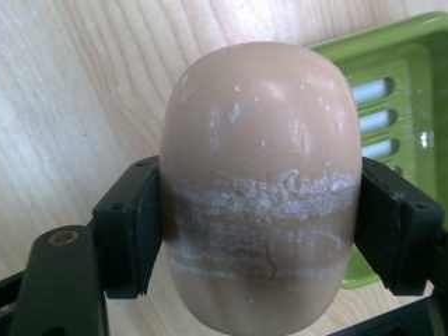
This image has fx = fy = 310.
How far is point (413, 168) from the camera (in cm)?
18.4
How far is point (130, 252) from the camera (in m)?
0.070
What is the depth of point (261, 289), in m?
0.082
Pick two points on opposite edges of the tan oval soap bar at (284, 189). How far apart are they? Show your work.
Real size ≈ 5.5 cm
Edges: (160, 189), (359, 189)
Size in pixels = 359 - 160 = 199 px
